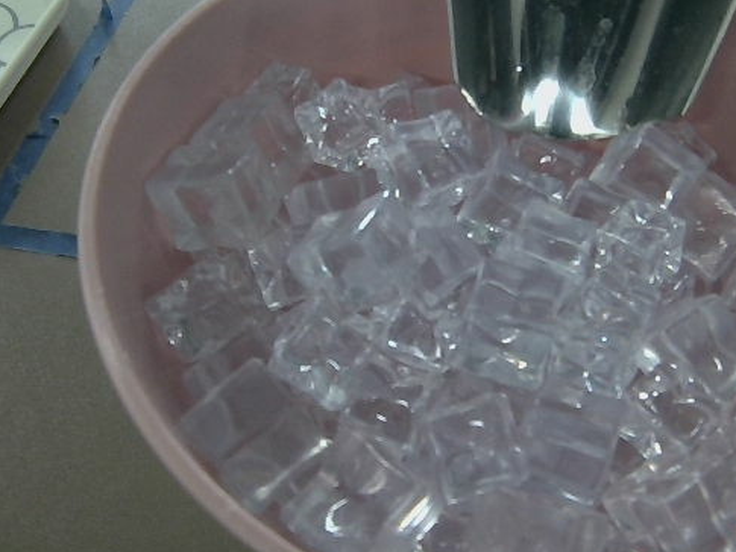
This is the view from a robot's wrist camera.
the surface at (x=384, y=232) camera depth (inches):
7.4
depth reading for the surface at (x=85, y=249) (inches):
5.7
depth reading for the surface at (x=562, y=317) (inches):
7.2
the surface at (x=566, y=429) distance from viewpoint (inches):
6.5
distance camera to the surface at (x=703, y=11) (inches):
5.4
